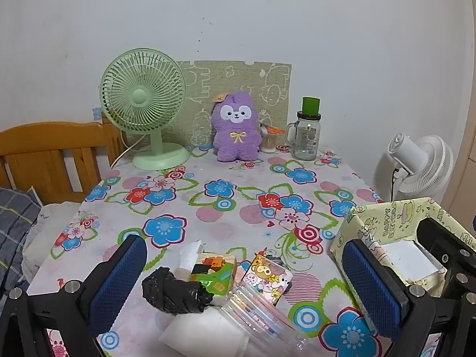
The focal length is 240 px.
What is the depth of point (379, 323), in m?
0.064
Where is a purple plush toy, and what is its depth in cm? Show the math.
Location: (235, 115)
Opposite edges: (215, 129), (257, 125)
Apparent size = √((257 − 215)² + (129 − 125)²) = 42 px
True size ≈ 12.2 cm
Distance = focal length × true size ÷ apparent size = 240 × 12.2 ÷ 42 = 69.7 cm
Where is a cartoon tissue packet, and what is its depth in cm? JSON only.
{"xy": [265, 276], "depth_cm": 25.1}
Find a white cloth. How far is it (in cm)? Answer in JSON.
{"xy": [54, 217], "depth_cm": 50.5}
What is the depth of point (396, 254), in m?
0.322
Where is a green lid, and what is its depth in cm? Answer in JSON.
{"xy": [309, 103], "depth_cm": 63.3}
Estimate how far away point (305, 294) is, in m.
0.281
